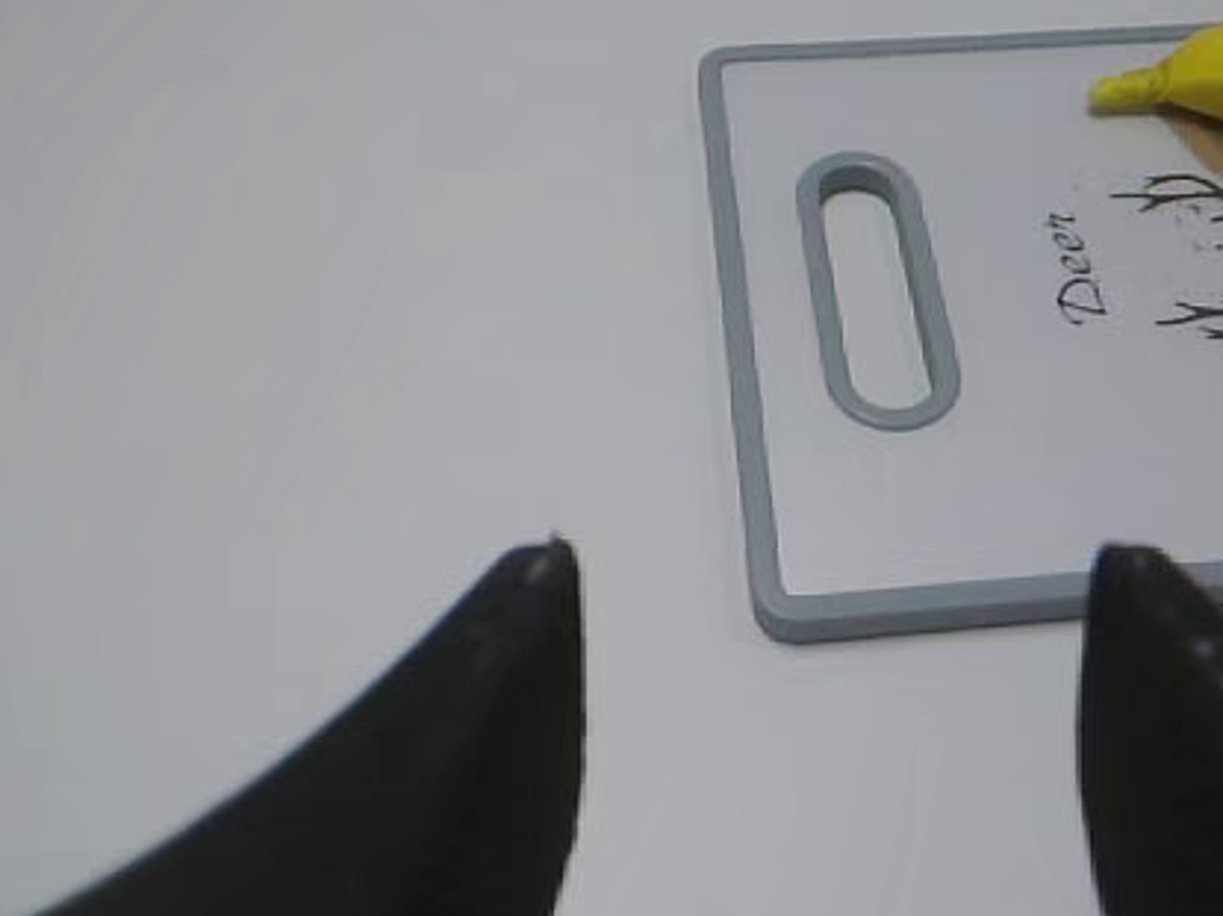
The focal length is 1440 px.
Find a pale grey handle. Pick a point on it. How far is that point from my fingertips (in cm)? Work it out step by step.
Where the fingertips would meet: at (829, 662), depth ≈ 12.0 cm
Pale grey handle: at (844, 172), depth ≈ 48.6 cm
Ahead = object depth - fingertip depth = 48.6 - 12.0 = 36.6 cm
Right of the fingertips ≈ 1.2 cm
Down from the fingertips ≈ -6.6 cm
Total distance = √(ahead² + right² + down²) = √(36.6² + 1.2² + (-6.6)²) = 37.2 cm
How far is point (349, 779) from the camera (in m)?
0.08
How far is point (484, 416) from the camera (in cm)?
42.3
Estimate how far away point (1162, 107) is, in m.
0.51
